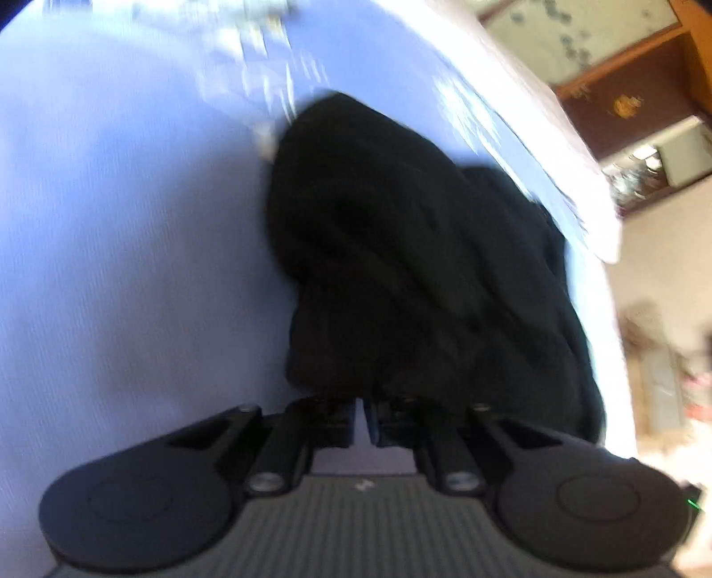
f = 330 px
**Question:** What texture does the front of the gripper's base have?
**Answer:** It has fine parallel ridges running along it.

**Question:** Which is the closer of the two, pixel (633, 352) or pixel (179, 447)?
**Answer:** pixel (179, 447)

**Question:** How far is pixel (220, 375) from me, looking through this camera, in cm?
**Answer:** 12.8

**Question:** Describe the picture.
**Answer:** A black gripper is at the bottom edge in front of a crumpled dark cloth lying on a blue cover, with blurry wooden furniture in the background.

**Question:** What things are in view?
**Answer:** Dark cloth, blue cover, black gripper, wooden furniture

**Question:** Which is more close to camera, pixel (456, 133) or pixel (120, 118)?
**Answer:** pixel (120, 118)

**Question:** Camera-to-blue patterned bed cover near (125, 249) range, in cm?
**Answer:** 11.5

